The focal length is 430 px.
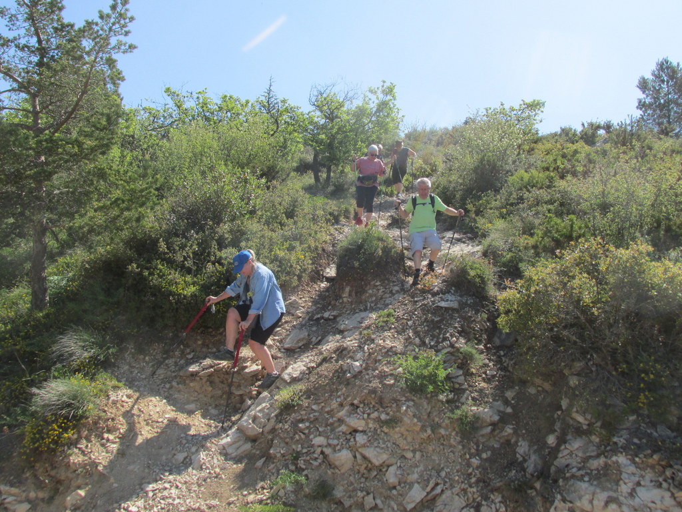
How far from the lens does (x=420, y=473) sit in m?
4.74

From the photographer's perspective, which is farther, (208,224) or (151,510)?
(208,224)

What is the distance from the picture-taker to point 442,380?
529 cm

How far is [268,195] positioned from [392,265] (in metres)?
3.63

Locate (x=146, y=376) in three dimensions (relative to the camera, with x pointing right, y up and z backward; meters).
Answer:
(-3.08, -1.91, -6.86)

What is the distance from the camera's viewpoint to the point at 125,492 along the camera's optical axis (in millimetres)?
5348

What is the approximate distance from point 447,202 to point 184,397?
8.00m

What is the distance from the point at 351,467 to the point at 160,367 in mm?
3718

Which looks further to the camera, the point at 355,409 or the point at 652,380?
the point at 355,409

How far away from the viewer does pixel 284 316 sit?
25.5 feet

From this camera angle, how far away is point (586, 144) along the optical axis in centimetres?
1509

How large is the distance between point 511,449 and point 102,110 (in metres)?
8.18

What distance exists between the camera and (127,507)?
5.13 meters

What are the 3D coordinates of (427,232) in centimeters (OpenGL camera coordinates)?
(149, 40, -743)

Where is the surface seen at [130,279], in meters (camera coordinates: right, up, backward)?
(-3.70, -0.41, -7.60)

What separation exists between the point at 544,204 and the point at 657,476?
6.05 m

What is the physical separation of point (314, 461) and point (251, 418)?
1.20m

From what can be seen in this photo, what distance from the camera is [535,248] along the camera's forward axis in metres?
7.40

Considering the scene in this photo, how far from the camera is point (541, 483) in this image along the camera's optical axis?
14.2ft

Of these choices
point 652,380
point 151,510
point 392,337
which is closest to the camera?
point 652,380

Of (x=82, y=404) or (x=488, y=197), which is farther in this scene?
(x=488, y=197)

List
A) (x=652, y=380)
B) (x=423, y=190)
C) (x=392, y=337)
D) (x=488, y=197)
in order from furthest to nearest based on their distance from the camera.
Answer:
1. (x=488, y=197)
2. (x=423, y=190)
3. (x=392, y=337)
4. (x=652, y=380)

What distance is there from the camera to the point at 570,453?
4375 mm
